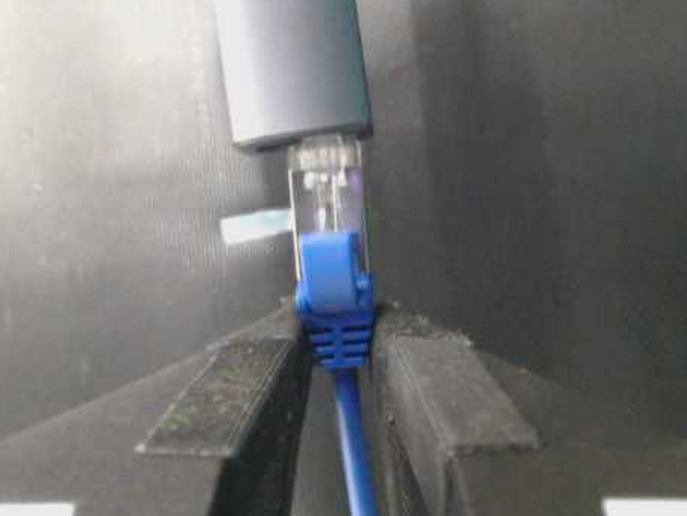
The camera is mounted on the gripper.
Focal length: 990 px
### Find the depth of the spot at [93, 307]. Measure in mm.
227 millimetres

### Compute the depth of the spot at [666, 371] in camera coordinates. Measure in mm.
209 millimetres

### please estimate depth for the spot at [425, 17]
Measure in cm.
23.2 centimetres

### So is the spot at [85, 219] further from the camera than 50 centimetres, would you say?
no

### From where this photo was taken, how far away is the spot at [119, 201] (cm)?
23.1 centimetres

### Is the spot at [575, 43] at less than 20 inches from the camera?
yes

